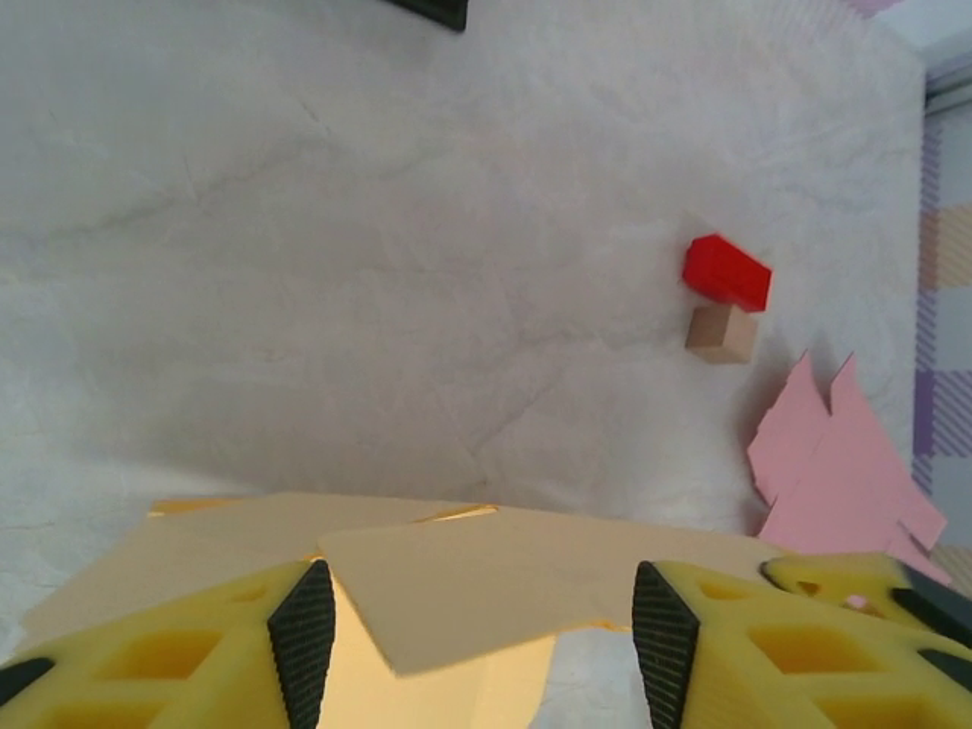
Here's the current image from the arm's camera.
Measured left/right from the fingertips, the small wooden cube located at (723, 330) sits sixteen centimetres to the right.
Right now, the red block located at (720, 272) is thirty-five centimetres from the gripper tips.
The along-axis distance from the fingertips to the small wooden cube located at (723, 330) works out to twenty-eight centimetres.
